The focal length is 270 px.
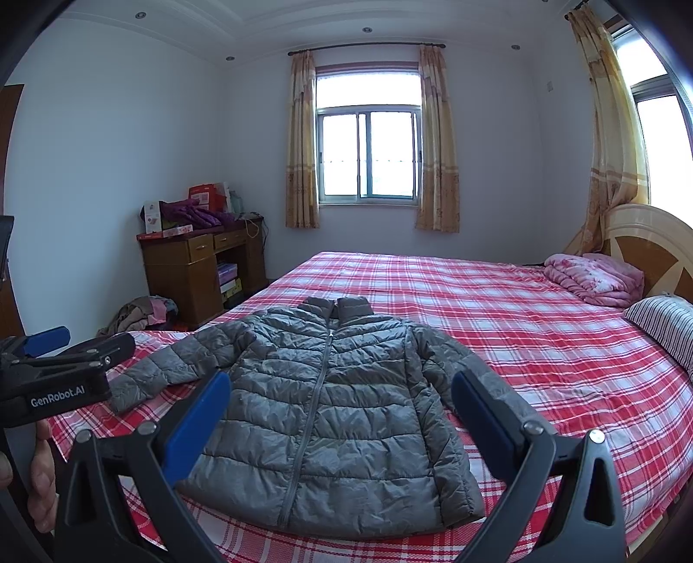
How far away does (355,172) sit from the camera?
2255 mm

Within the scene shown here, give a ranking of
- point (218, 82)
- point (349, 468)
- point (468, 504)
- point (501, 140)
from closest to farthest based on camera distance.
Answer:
point (468, 504), point (349, 468), point (501, 140), point (218, 82)

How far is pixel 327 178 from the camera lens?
233.8 cm

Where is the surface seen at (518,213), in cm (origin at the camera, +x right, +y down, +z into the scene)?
(160.5, -73.2, 186.8)

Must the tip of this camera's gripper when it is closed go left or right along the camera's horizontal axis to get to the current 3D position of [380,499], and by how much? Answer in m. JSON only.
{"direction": "right", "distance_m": 0.049}

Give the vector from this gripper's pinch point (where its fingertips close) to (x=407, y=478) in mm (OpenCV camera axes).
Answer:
(85, 184, 130)

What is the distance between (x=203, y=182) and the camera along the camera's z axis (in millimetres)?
2241

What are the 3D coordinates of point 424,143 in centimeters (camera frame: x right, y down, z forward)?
(73.8, -128.2, 187.7)

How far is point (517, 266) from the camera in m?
1.330

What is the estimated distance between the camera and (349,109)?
2.030 m

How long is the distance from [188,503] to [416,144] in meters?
2.558

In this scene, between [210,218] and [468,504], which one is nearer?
[468,504]

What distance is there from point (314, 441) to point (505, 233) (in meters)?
2.362

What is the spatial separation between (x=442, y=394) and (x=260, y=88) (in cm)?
302.0

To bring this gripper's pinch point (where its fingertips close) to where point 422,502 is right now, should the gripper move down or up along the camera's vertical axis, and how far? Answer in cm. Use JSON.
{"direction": "down", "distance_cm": 19.7}

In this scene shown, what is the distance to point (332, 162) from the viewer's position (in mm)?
2274

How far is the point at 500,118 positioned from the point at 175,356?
272.3 centimetres

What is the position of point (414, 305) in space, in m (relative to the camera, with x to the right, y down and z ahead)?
(0.251, 0.030, 0.830)

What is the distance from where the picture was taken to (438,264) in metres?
1.386

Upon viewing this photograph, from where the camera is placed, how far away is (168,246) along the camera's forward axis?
1559 mm

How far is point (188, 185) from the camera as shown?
6.696 ft

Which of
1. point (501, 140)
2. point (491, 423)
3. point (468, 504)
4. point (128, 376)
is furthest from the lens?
point (501, 140)

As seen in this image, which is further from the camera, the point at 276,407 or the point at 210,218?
the point at 210,218

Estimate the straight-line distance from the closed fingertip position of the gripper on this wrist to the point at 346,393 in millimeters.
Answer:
307

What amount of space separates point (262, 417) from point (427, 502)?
25.7cm

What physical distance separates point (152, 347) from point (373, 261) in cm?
116.9

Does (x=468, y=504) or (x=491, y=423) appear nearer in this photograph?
(x=491, y=423)
